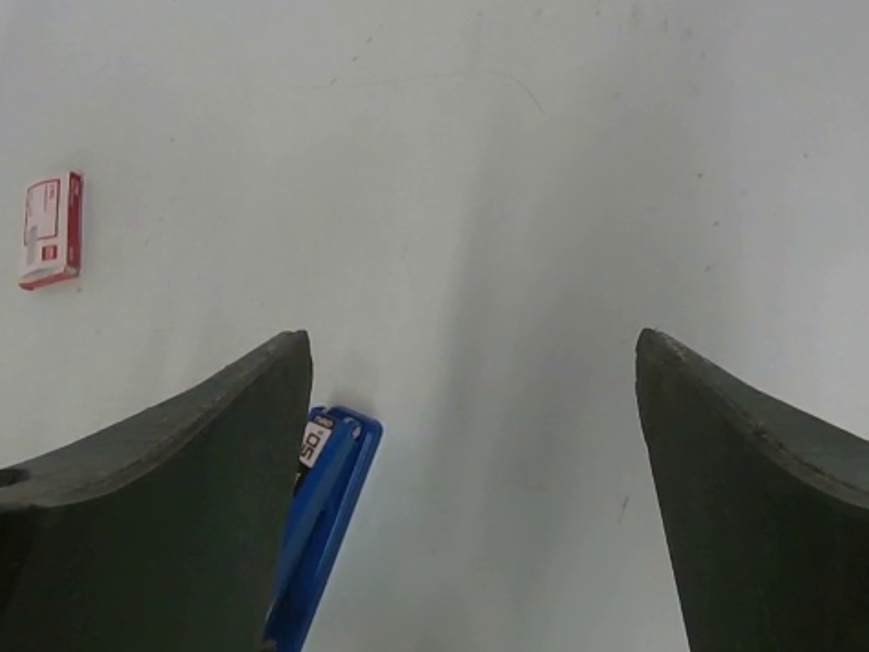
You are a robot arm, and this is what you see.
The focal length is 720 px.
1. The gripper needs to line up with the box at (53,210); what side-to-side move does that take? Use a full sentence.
Taken left-right from the claw, the box at (53,210) is located 27.9 centimeters left.
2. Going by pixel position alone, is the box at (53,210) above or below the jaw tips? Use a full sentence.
The box at (53,210) appears above the jaw tips in the picture.
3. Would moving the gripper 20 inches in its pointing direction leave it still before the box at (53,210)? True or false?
false
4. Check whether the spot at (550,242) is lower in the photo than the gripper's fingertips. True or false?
False.
